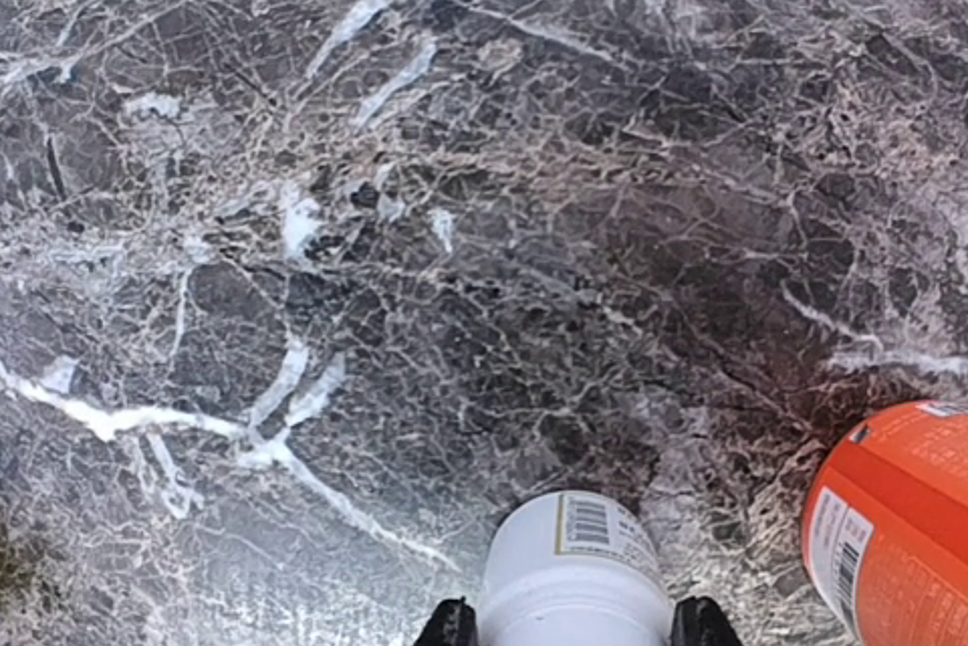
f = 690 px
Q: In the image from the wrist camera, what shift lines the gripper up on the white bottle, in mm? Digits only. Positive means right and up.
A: [0, 10]
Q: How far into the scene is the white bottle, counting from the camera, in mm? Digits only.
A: 86
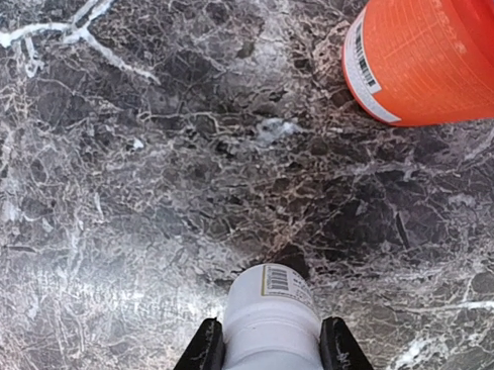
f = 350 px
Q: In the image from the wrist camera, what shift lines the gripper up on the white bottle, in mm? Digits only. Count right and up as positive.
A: [0, 10]
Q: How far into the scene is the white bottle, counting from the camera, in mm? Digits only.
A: 86
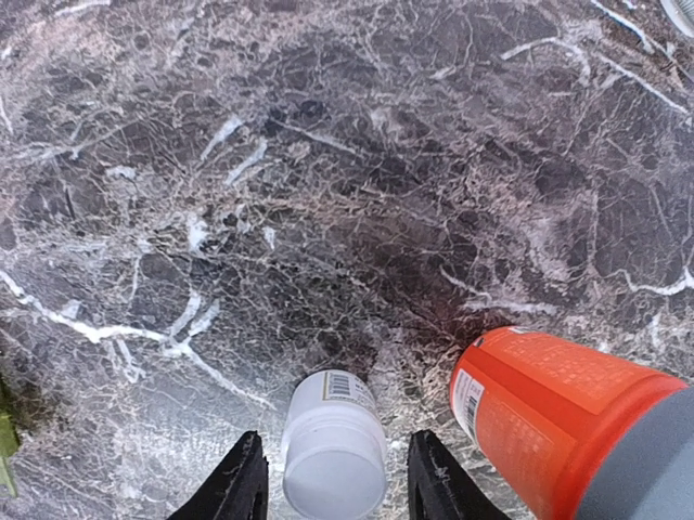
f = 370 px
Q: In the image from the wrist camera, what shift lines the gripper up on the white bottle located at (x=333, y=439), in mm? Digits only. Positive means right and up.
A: [-1, 6]
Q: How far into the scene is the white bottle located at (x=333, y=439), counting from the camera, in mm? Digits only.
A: 90
